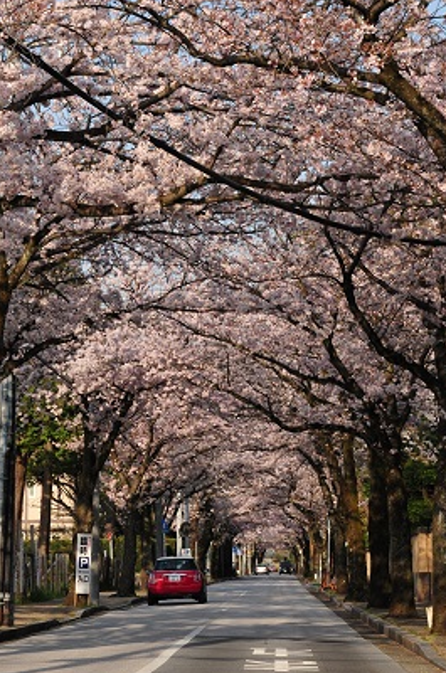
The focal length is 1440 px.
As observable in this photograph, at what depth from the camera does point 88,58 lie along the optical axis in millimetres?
18845

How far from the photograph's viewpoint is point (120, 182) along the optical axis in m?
20.7

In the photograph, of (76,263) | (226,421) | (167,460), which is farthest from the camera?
(167,460)

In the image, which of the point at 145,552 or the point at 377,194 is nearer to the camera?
the point at 377,194

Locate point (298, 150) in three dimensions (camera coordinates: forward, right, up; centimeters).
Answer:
(2001, 105, 258)

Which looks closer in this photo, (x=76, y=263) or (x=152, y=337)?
(x=76, y=263)

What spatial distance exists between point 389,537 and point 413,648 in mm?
14295

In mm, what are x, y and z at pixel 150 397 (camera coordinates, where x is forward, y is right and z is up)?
(45355, -2281, -1936)

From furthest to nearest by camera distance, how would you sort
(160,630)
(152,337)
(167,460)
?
(167,460), (152,337), (160,630)

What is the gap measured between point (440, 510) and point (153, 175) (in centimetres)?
861

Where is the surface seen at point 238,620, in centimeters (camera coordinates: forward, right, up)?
(3363, 35, -661)

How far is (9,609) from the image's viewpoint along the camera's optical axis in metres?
27.5

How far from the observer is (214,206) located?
75.6ft

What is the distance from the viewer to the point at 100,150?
20822 mm

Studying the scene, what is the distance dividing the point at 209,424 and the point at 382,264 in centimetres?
2666

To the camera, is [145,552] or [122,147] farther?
[145,552]

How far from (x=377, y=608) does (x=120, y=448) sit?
2125 centimetres

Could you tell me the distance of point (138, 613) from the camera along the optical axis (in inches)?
1530

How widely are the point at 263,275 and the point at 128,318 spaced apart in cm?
313

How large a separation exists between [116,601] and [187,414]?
7.67 meters

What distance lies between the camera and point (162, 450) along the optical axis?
195ft

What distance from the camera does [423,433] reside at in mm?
43031

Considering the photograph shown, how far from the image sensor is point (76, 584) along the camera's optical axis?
129 feet
